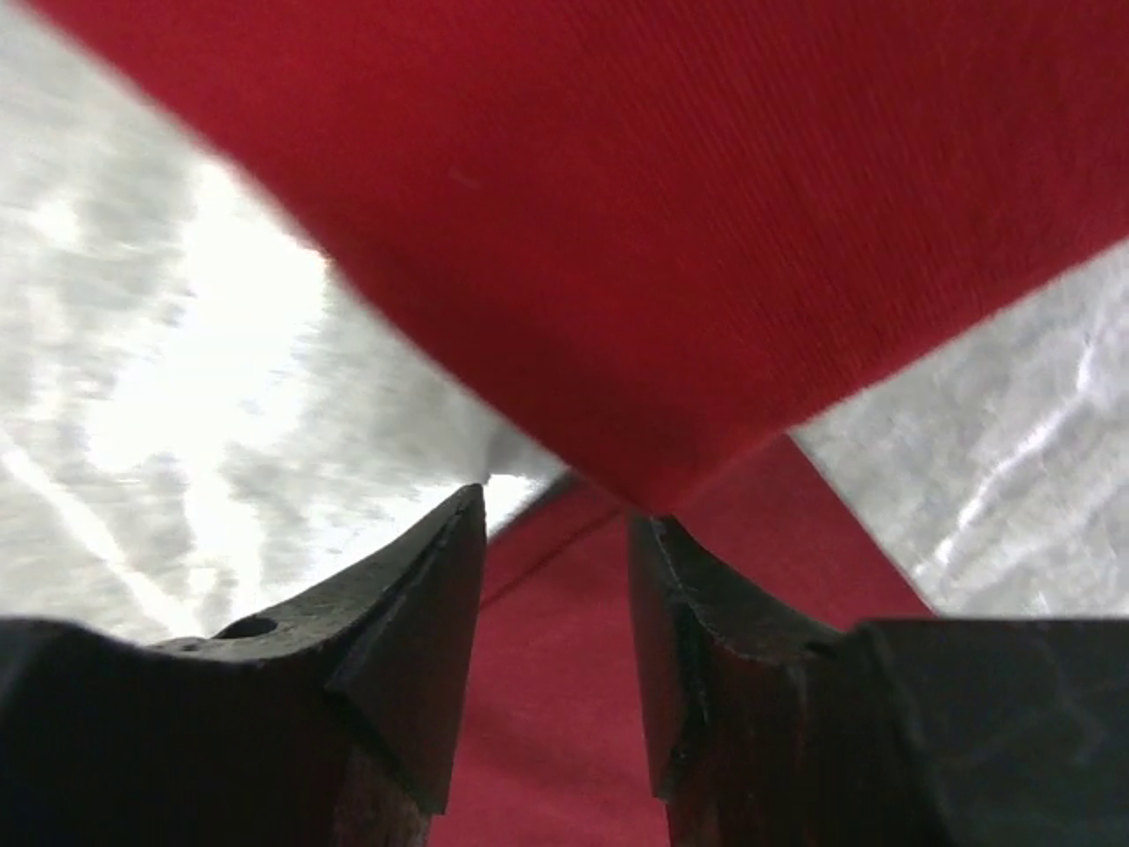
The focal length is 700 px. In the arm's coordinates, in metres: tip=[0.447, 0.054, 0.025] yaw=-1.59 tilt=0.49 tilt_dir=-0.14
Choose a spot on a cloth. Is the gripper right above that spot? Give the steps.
Cloth: pixel (667, 221)
Going straight down, the gripper lands at: (553, 482)
Offset right in the image ≈ 0.009 m
Offset up in the image ≈ 0.068 m
Image right, in the arm's axes = (cos(yaw), sin(yaw)) = (cos(-1.59), sin(-1.59)) = (-0.019, -1.000)
Image up, in the arm's axes = (-sin(yaw), cos(yaw)) = (1.000, -0.019)
Move = offset right × image right + offset up × image up = 0.009 × (-0.019, -1.000) + 0.068 × (1.000, -0.019) = (0.068, -0.010) m
Target = tip + move = (0.447, 0.054) + (0.068, -0.010) = (0.515, 0.044) m
Distance to move = √(0.068² + (-0.010)²) = 0.069 m
Lined up (within 0.02 m)? 0.069 ≥ 0.02, so no
